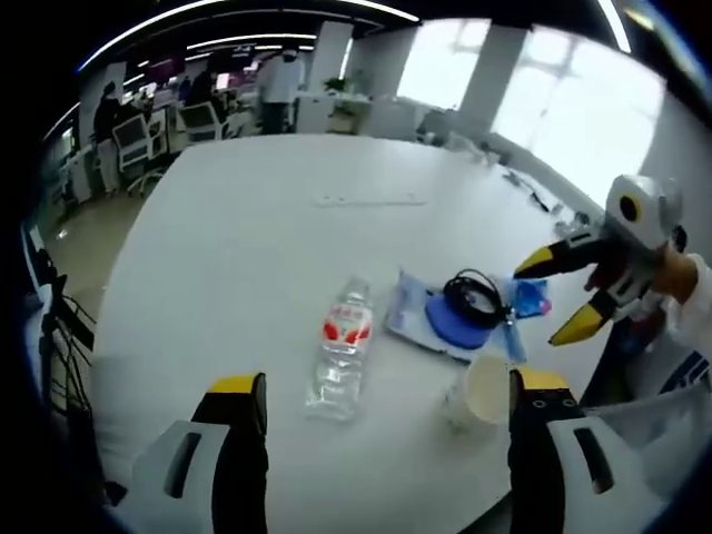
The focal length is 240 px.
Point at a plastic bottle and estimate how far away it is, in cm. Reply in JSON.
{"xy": [335, 389], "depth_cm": 18.9}
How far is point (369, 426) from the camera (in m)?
0.210
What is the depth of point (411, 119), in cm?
193.9
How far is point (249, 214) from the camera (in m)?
0.401
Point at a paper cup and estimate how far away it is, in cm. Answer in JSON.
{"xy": [475, 403], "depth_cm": 19.3}
